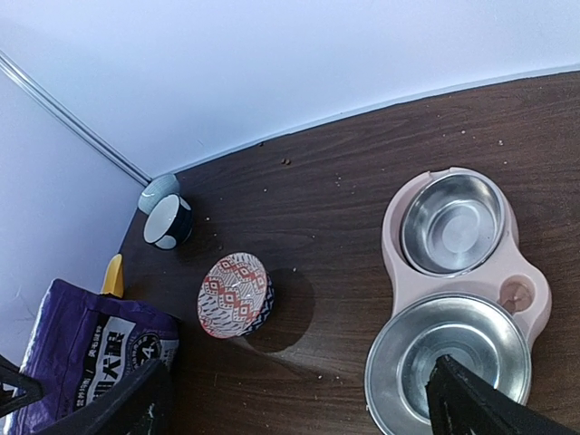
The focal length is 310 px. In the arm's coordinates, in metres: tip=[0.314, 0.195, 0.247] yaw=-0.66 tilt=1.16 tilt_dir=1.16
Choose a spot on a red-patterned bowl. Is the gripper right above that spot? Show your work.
Red-patterned bowl: pixel (236, 294)
Where the gripper would land: (415, 397)
Gap right in the image ≈ -0.198 m
Gap up in the image ≈ 0.148 m
Image right, in the arm's axes = (cos(yaw), sin(yaw)) = (cos(-0.66), sin(-0.66)) = (0.790, -0.613)
Image up, in the arm's axes = (-sin(yaw), cos(yaw)) = (0.613, 0.790)
Move = gap right × image right + gap up × image up = -0.198 × (0.790, -0.613) + 0.148 × (0.613, 0.790) = (-0.066, 0.238) m
Target = tip + move = (0.314, 0.195) + (-0.066, 0.238) = (0.248, 0.433) m
Length of the move = √((-0.066)² + 0.238²) = 0.247 m
Lined up (within 0.02 m)? 0.247 ≥ 0.02, so no
